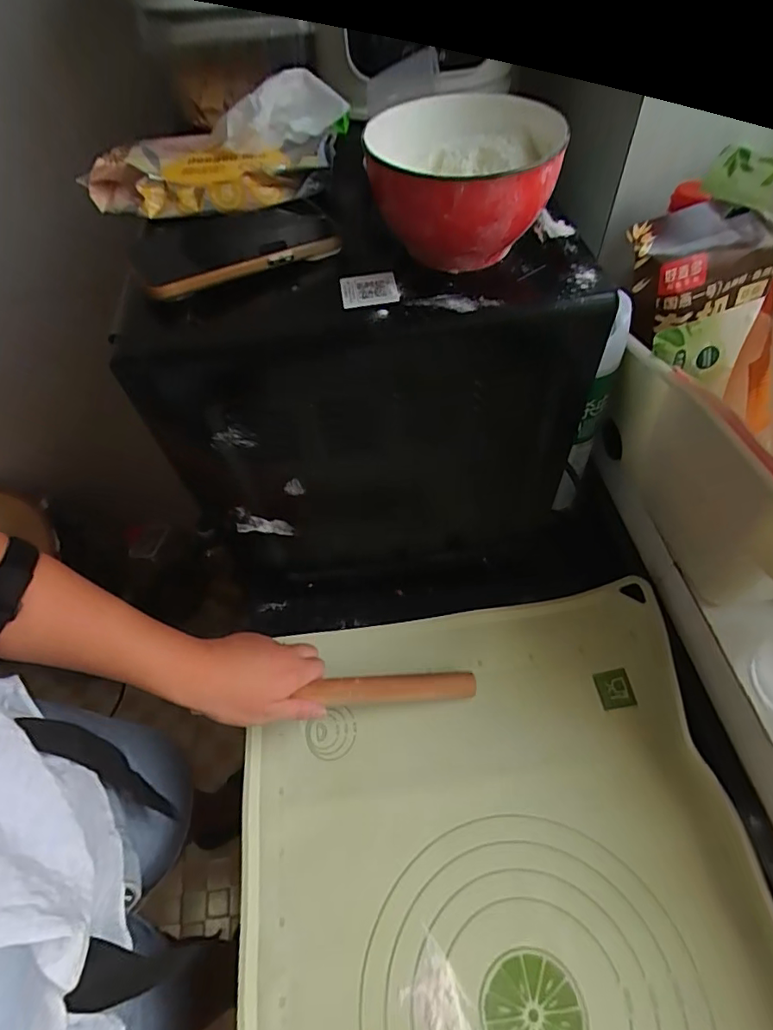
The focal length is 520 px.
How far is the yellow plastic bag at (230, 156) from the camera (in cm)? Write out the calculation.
Opposite edges: (100, 212), (344, 99)
Real size ≈ 22.1 cm
Size in the image = √((344 - 100)² + (212 - 99)²) = 269 px
Depth = focal length × real size / size in the image = 520 × 22.1 / 269 = 42.7 cm
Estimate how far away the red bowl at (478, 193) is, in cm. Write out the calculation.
Opposite edges: (361, 140), (570, 140)
Real size ≈ 13.9 cm
Size in the image = 570 - 361 = 209 px
Depth = focal length × real size / size in the image = 520 × 13.9 / 209 = 34.6 cm
